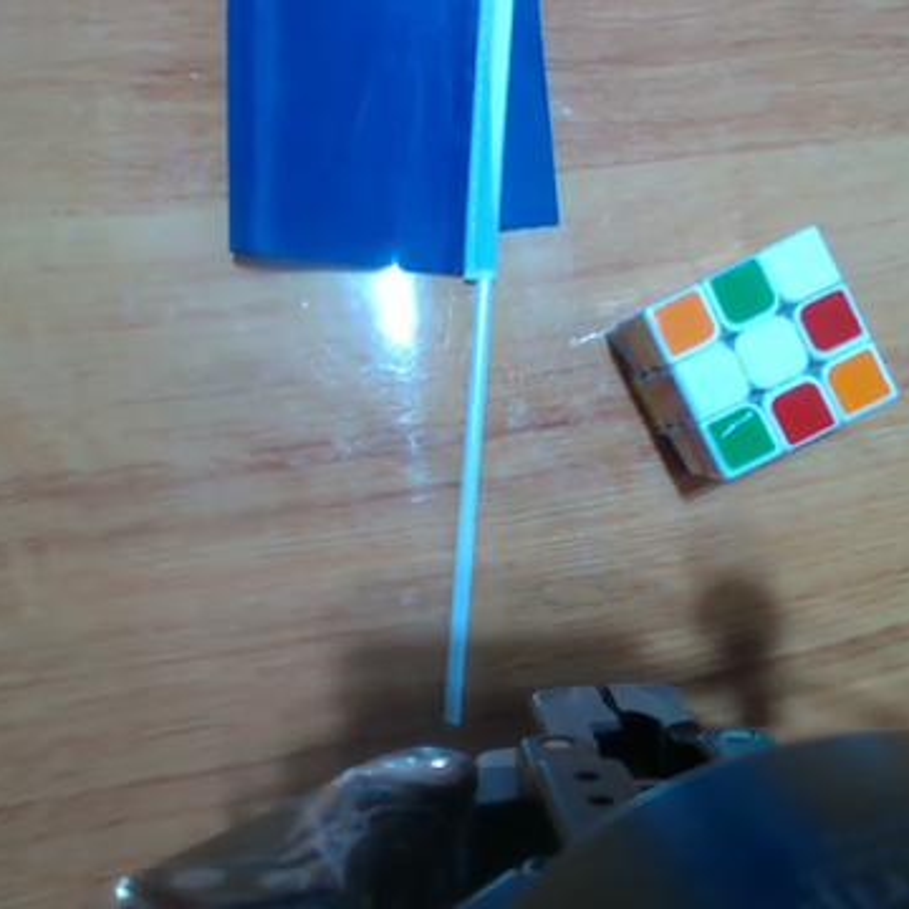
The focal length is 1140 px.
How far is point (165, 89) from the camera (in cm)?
37.6
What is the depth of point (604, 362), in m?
0.382
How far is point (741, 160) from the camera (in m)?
0.381
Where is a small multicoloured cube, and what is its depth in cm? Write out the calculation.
Location: (753, 362)
Edge pixels: (647, 415), (857, 310)
Size in the image = √((857 − 647)² + (415 − 310)²) = 235 px
True size ≈ 7.3 cm
Depth = focal length × true size ÷ size in the image = 1140 × 7.3 ÷ 235 = 35.4 cm
